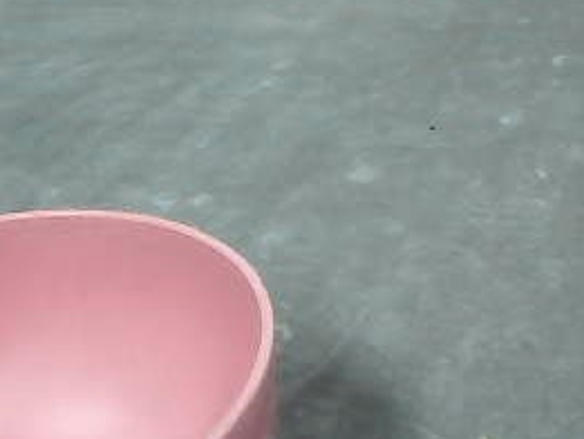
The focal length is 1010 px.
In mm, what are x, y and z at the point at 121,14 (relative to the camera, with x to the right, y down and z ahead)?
(-115, -142, 747)

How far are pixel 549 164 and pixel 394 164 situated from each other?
0.07m

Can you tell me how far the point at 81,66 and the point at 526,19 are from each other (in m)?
0.28

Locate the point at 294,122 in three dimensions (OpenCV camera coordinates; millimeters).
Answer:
(2, -51, 545)

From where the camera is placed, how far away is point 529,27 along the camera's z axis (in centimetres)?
62.1

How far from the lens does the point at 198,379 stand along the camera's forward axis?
30.1cm

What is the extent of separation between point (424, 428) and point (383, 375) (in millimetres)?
33

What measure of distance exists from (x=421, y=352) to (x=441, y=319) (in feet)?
0.07

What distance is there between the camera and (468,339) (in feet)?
1.16

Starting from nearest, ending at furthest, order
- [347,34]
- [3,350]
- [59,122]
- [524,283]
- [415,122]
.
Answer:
[3,350]
[524,283]
[415,122]
[59,122]
[347,34]

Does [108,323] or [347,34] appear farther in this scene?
[347,34]

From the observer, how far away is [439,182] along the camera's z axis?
0.46 m

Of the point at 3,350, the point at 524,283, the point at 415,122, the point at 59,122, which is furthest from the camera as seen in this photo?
the point at 59,122

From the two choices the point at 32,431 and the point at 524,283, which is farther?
the point at 524,283

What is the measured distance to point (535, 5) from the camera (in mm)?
658

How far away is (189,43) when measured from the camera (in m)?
0.68

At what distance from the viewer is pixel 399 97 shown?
556 millimetres

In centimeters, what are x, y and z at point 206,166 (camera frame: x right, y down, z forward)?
(-4.1, -2.5, 51.2)

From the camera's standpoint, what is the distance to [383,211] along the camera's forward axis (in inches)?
17.55

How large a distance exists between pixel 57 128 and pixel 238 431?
38.4 cm

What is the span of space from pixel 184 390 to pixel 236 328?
3.5 centimetres

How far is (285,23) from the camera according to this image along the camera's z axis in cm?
68.9
